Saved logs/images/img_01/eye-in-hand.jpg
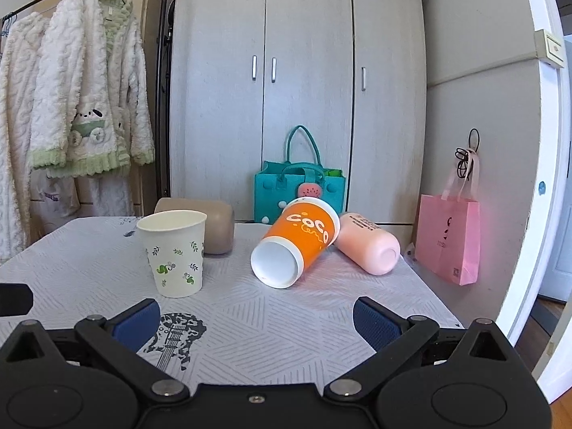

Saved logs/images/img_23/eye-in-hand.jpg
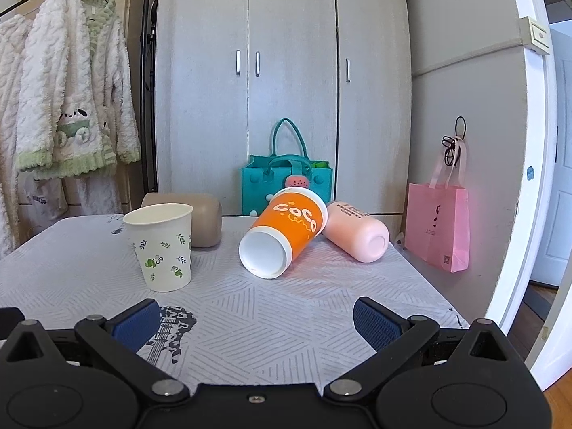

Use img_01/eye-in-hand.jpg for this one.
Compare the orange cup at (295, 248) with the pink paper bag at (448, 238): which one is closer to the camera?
The orange cup

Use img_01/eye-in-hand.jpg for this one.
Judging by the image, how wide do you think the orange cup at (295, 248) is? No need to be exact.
About 7cm

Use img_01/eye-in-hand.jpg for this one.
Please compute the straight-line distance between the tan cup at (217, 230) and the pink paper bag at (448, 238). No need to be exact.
About 80cm

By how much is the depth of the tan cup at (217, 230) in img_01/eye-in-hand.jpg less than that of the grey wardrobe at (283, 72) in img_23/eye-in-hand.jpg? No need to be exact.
60cm

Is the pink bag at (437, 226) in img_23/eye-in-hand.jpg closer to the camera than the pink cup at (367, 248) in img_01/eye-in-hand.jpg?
No

